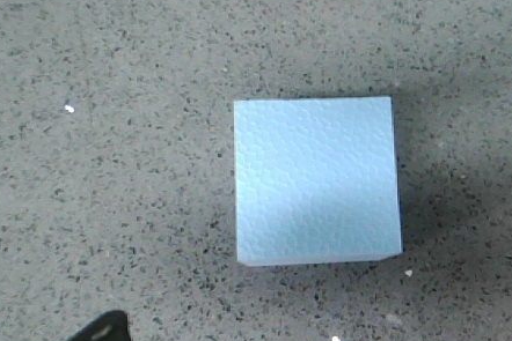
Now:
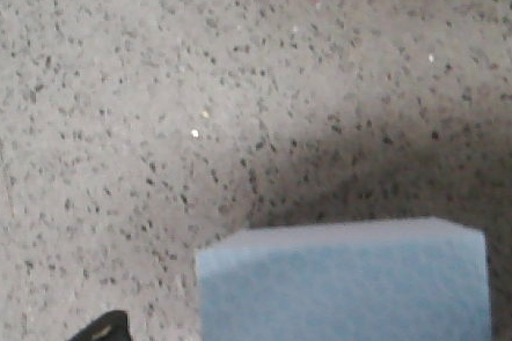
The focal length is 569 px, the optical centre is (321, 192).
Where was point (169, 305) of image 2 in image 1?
[195, 187]
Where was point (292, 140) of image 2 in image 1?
[279, 87]
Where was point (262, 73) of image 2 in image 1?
[261, 47]
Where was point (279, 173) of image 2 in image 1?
hidden
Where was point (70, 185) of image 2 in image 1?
[133, 109]
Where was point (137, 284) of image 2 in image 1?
[174, 173]
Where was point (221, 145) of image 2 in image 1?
[234, 88]
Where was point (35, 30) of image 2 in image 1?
[118, 15]
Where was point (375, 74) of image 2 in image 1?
[332, 51]
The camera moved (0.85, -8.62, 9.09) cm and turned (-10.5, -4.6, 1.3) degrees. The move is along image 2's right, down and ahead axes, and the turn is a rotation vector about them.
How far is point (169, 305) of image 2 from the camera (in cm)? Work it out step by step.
Same point in image 1: (195, 187)
Lens distortion: small
Corrected for the turn = (195, 187) rotated by (10.5, 4.6, -1.3) degrees = (239, 85)
Disparity in y = 85 - 305 = -220 px
Pixels from centre = 85 - 192 = -107 px
Depth = (focal length · move down - pixels from centre · move ahead) / disparity = (569 · (-8.62) - (-107) · 9.09) / (-220) = (-4904.78 - (-972.63)) / (-220) = -3932.15 / (-220) = 17.9 cm
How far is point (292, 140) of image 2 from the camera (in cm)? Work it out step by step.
Same point in image 1: (279, 87)
Lens distortion: small
Corrected for the turn = (279, 87) rotated by (10.5, 4.6, -1.3) degrees = (320, -25)
Disparity in y = -25 - 140 = -165 px
Pixels from centre = -25 - 192 = -217 px
Depth = (focal length · move down - pixels from centre · move ahead) / disparity = (569 · (-8.62) - (-217) · 9.09) / (-165) = (-4904.78 - (-1972.53)) / (-165) = -2932.25 / (-165) = 17.8 cm
